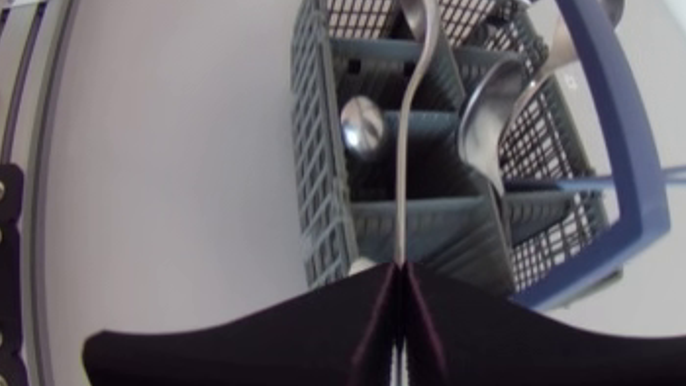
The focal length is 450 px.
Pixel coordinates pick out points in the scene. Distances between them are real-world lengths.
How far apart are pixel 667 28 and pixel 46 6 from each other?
84.5cm

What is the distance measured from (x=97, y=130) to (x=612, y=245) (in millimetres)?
336

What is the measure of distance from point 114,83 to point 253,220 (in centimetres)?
16.4

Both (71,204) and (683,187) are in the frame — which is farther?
(683,187)

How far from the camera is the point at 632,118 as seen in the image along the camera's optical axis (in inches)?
4.71

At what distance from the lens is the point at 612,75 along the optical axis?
0.406 ft

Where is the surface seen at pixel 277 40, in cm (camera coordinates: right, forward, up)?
(-6.0, 37.1, 13.2)

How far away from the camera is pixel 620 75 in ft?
0.407

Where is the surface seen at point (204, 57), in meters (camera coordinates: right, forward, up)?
(-0.118, 0.349, 0.110)

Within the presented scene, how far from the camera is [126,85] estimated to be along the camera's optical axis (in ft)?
1.062

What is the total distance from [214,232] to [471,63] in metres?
0.210

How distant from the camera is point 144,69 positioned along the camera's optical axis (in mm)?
332

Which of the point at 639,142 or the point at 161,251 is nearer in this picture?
the point at 639,142

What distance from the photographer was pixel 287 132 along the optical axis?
1.108ft

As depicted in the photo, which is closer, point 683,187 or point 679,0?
point 683,187

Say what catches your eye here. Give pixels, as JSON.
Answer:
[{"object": "spoon", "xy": [404, 124]}]

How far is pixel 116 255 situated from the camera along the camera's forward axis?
274mm

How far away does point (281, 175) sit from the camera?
32.2cm
